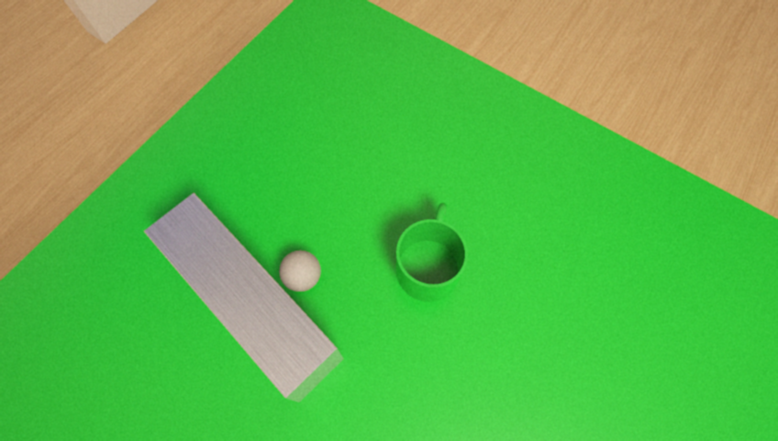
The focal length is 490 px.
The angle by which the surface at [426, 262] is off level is 0 deg.
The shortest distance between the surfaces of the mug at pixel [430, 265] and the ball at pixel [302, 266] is 8.0 centimeters.
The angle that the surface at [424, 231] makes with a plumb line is 0 deg.
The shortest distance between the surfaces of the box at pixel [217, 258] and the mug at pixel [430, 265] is 9.4 centimeters.
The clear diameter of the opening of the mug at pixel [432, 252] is 6.5 centimeters.
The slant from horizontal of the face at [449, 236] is 90 deg.
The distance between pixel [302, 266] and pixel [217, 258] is 8.2 centimeters.
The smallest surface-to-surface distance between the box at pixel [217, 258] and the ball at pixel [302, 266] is 0.6 centimeters.
